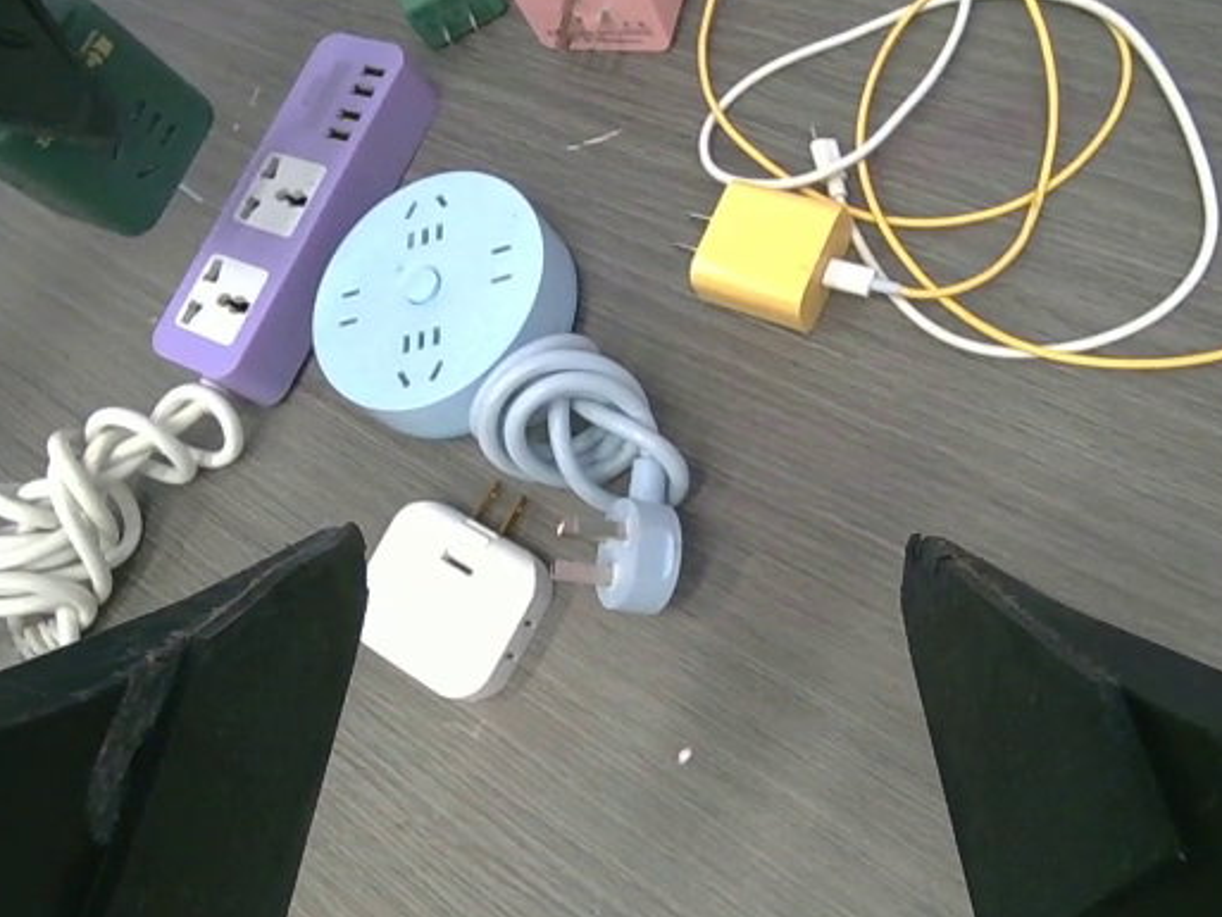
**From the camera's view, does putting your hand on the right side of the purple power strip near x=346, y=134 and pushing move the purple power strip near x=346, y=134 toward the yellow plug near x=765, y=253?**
no

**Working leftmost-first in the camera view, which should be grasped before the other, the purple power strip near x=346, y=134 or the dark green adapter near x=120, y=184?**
the dark green adapter

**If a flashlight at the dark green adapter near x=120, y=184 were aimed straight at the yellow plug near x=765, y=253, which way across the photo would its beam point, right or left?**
right

